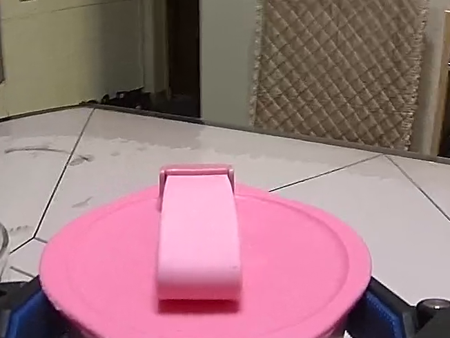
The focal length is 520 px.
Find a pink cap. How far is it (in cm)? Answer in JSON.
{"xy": [206, 278], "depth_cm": 10.3}
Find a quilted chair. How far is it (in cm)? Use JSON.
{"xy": [337, 57], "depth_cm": 118.5}
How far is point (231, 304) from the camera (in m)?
0.105
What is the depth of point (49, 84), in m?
2.560
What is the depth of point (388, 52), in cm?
113.1
